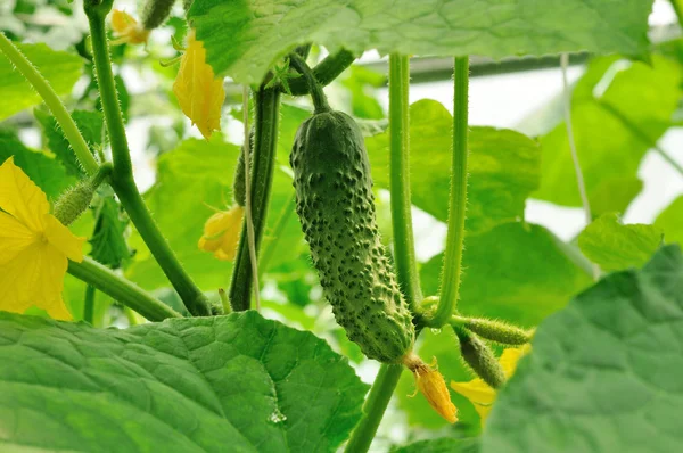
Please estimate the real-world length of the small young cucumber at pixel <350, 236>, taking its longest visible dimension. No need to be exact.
Around 10 cm.

